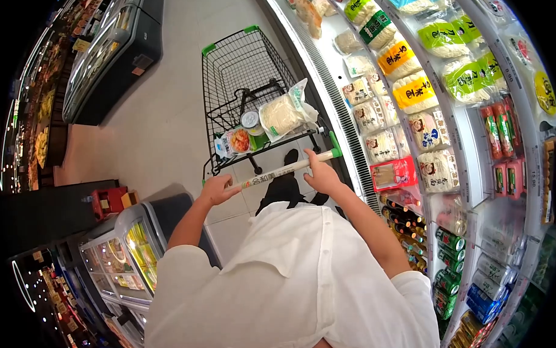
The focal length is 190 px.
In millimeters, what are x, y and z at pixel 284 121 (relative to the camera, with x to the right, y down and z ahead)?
(26, -205, 714)

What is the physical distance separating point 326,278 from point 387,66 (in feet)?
2.580

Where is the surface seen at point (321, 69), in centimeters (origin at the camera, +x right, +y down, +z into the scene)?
(27.2, -66.7, 104.3)

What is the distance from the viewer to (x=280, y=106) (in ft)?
2.362

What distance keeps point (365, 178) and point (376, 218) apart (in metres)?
0.695

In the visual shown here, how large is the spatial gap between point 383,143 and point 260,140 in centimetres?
65.8

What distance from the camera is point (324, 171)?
22.51 inches

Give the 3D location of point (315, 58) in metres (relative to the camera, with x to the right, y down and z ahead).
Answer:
(0.241, -0.765, 1.047)

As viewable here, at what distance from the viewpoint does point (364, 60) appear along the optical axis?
3.048 feet

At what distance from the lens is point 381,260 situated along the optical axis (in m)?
0.368

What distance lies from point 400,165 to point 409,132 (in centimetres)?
31.3

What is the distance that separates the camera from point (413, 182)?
854 millimetres

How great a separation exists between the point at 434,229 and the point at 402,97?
588 millimetres

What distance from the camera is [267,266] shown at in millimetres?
251

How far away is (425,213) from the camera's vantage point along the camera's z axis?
24.98 inches

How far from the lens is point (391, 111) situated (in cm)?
82.3

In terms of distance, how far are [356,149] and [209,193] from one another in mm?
845

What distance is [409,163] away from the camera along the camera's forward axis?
84.8 cm
